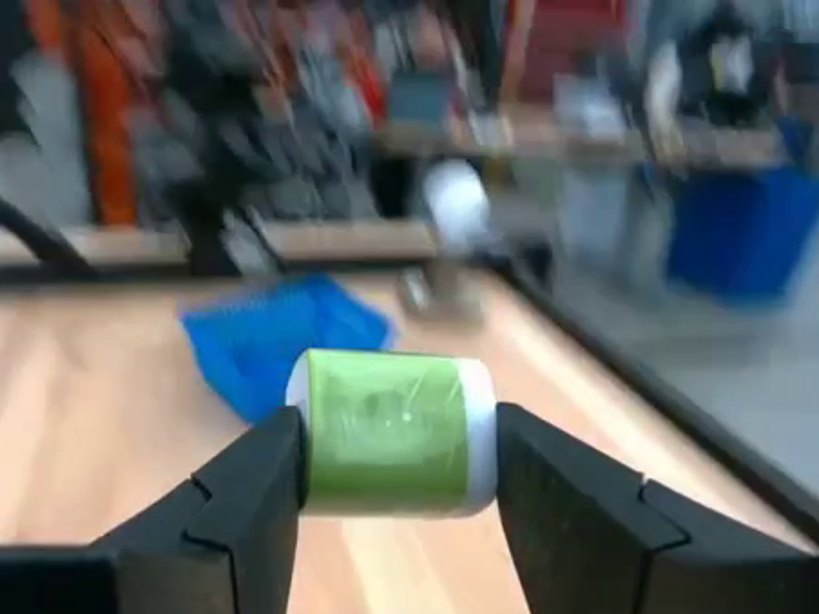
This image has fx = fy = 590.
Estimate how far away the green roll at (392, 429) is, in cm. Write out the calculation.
Real size ≈ 2.8 cm
Edges: (391, 514), (393, 351)
Size in the image = √((393 − 391)² + (514 − 351)²) = 163 px
Distance = focal length × real size / size in the image = 590 × 2.8 / 163 = 10.1 cm
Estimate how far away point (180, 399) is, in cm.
48.4
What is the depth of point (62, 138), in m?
2.425
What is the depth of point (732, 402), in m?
1.960
